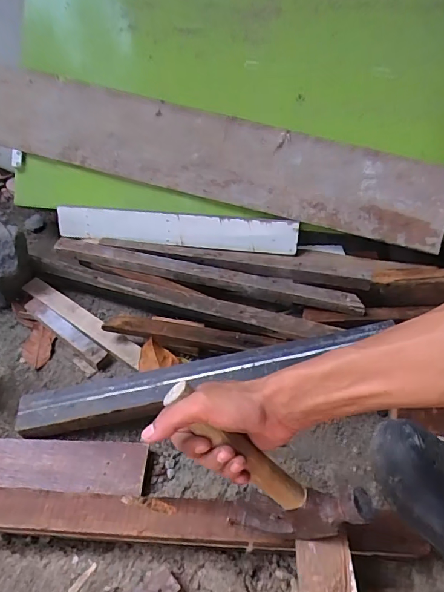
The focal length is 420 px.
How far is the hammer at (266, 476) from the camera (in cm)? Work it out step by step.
Edge pixels: (164, 399), (368, 522)
Actual span parallel to the image plane ≈ 22.9 cm
Apparent span = sqrt((368 - 164)^2 + (522 - 399)^2) = 238 px
Depth = focal length * actual span / apparent span = 420 * 22.9 / 238 = 40.4 cm
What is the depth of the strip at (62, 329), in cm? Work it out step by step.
Edge pixels: (28, 301), (105, 364)
Actual span parallel to the image plane ≈ 17.5 cm
Apparent span = sqrt((105 - 28)^2 + (364 - 301)^2) = 99 px
Depth = focal length * actual span / apparent span = 420 * 17.5 / 99 = 74.2 cm
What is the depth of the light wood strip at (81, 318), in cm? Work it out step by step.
Edge pixels: (22, 289), (137, 368)
Actual span parallel to the image plane ≈ 25.1 cm
Apparent span = sqrt((137 - 22)^2 + (368 - 289)^2) = 140 px
Depth = focal length * actual span / apparent span = 420 * 25.1 / 140 = 75.3 cm
